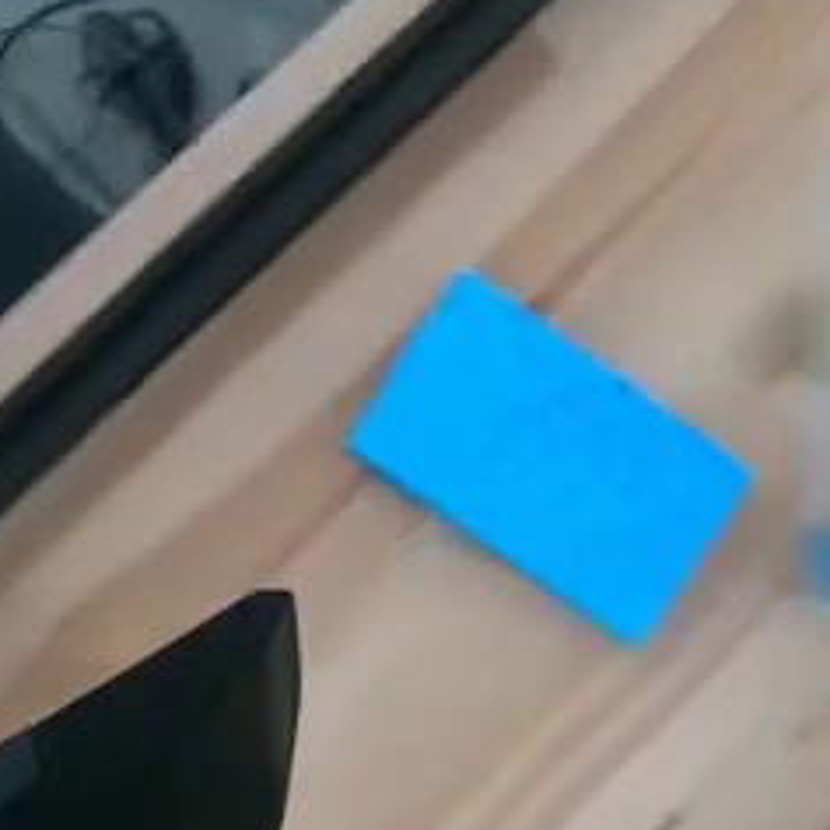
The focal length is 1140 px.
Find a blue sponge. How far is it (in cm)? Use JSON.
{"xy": [516, 436], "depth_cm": 32.5}
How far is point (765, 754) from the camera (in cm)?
34.1
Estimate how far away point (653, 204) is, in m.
0.34
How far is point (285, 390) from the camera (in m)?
0.33
